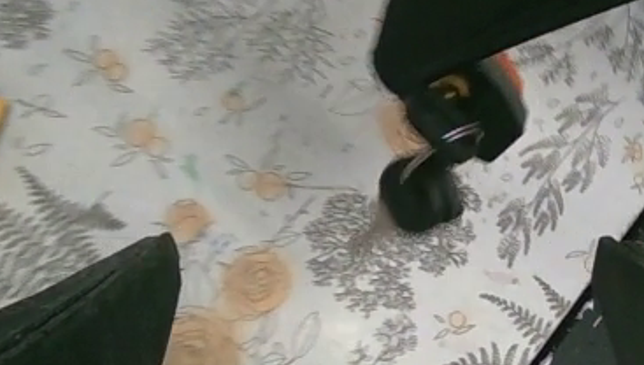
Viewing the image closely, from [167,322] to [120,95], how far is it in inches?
8.15

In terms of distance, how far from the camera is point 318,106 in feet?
1.15

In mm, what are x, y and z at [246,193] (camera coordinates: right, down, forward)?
(-32, 5, 336)

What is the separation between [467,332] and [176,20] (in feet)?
0.63

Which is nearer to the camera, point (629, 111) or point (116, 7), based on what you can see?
point (116, 7)

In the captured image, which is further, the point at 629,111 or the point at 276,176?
the point at 629,111

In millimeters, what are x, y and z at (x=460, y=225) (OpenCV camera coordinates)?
(65, 20, 345)

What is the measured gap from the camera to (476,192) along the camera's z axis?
35.0 centimetres

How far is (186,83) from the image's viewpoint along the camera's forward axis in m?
0.34

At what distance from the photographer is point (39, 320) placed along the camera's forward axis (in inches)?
4.01

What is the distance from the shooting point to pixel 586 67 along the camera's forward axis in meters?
0.38

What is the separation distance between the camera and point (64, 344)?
104 millimetres

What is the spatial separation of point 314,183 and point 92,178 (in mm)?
94

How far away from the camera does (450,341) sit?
1.090 feet

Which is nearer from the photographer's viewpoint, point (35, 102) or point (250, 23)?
point (35, 102)

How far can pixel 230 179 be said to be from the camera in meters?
0.34

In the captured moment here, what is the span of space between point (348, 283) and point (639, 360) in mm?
215

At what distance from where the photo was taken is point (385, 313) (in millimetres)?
331

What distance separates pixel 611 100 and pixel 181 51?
213mm

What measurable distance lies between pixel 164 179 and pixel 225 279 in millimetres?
50

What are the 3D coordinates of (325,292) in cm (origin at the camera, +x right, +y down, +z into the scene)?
(0.2, 4.7, 33.0)
